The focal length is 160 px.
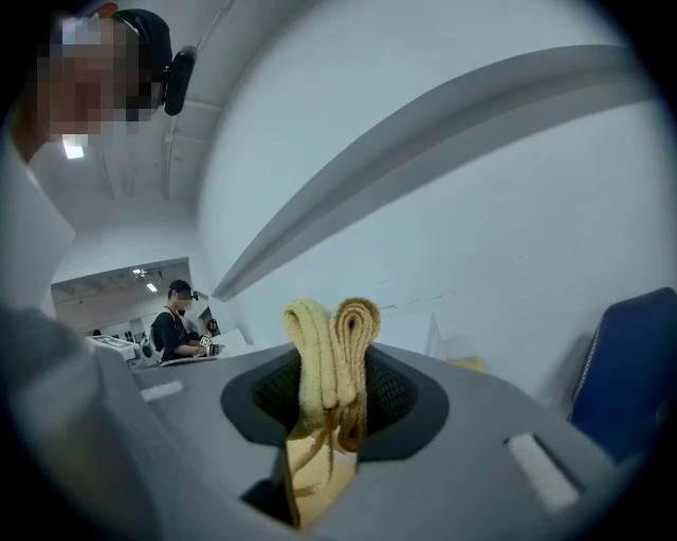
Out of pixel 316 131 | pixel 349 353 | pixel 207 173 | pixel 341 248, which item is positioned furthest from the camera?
pixel 207 173

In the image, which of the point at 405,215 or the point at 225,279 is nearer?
the point at 405,215

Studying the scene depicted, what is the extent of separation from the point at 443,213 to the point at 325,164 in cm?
39.5

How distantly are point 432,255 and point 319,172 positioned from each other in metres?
0.450

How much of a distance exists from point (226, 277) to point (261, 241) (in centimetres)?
76.3

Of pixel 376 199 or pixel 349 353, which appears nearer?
pixel 349 353

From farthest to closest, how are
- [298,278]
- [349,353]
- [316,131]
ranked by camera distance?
[298,278], [316,131], [349,353]

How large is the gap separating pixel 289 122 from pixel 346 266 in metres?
0.670

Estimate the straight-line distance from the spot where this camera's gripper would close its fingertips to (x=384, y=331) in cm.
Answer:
31.6

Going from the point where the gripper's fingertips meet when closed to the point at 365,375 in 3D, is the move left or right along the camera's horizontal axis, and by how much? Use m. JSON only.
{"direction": "right", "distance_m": 0.025}

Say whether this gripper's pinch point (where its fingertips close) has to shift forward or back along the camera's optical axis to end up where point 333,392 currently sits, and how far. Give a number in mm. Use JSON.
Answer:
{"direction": "back", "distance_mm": 27}

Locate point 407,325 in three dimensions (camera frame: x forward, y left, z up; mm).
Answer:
(344, -163, -141)

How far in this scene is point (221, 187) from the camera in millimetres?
1039

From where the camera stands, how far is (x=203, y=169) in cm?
139.5

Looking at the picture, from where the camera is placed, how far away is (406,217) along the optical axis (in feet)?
1.571

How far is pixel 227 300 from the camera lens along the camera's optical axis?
6.013 feet

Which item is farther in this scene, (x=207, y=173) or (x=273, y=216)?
(x=207, y=173)

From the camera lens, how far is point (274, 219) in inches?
26.58

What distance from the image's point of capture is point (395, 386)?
0.069 m

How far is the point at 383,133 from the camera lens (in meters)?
0.387

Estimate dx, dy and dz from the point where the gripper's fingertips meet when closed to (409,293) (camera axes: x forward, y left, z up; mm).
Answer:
(404, -250, -39)

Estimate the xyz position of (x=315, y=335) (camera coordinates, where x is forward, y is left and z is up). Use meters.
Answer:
(0.091, 0.013, -0.042)

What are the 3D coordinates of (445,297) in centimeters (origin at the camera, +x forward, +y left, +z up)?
(44.1, -33.8, -9.9)

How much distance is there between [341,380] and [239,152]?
125.5 centimetres

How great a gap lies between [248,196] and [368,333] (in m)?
0.958

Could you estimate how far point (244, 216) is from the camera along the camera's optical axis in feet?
2.687

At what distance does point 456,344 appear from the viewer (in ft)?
1.409
